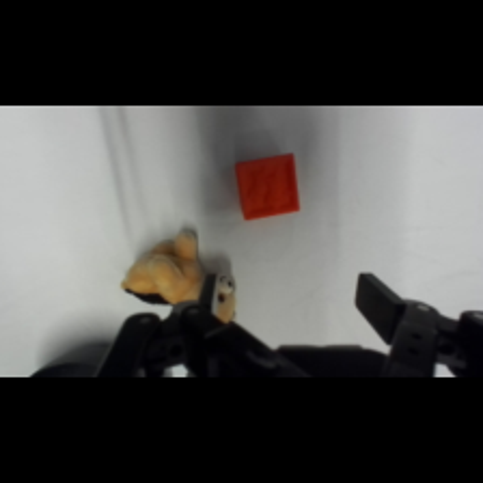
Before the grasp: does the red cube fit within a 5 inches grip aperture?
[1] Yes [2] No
[1]
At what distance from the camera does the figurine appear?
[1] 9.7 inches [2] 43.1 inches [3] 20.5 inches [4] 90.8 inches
[1]
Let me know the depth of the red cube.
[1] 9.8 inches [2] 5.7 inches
[1]
